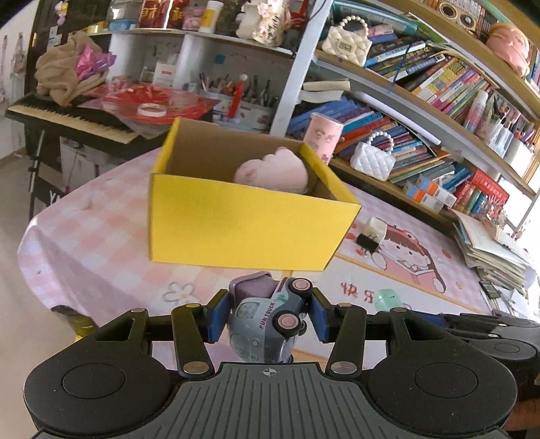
Input: Please compute the straight-line distance between the yellow cardboard box at (243,226) and the pink plush at (273,170). [meters] Roughly is fine.
Output: 0.12 m
Input: Estimate the camera's range to the pink plush at (273,170). [meters] Roughly is fine.
Output: 0.35 m
Input: Find the distance between the yellow cardboard box at (243,226) and the camera. [meters] Roughly is fine.
Output: 0.27 m
Input: Which is the more faraway one, the point at (443,74) or the blue-grey toy truck at (266,320)?
Output: the point at (443,74)
Input: I need to know which of the point at (162,127) and the point at (432,161) is farther from the camera.
Output: the point at (432,161)
Input: Is the point at (464,318) more distant from the camera than 0.07 m? (yes/no)
Output: yes
